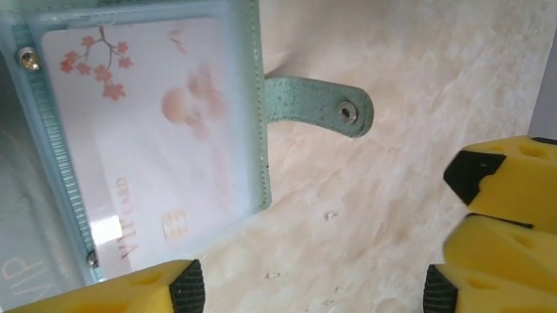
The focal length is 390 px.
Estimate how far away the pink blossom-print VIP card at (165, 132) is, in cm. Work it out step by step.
Real size ≈ 6.5 cm
Edge pixels: (71, 157), (241, 112)
Size in pixels = √((241 - 71)² + (157 - 112)²) = 176 px
Depth = focal length · real size / size in pixels = 390 · 6.5 / 176 = 14.4 cm
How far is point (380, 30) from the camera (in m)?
0.23
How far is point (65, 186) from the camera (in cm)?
12.1
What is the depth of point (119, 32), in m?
0.12
